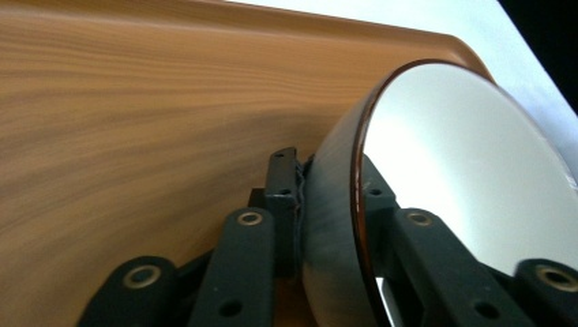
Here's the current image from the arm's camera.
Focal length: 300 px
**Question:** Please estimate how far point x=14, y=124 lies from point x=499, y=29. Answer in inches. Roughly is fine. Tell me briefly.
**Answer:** Measured in 3D, the distance from point x=14, y=124 to point x=499, y=29 is 20 in.

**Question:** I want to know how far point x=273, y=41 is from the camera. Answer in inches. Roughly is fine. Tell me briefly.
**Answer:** Point x=273, y=41 lies at roughly 7 in from the camera.

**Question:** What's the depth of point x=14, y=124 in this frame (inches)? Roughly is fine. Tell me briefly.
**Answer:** The camera is separated from point x=14, y=124 by 4 in.

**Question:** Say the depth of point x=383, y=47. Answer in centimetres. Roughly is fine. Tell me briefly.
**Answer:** Relative to the camera, point x=383, y=47 sits at a depth of 22 cm.

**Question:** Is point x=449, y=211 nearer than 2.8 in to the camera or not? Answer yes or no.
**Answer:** no

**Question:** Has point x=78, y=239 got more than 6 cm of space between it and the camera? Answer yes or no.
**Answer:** yes

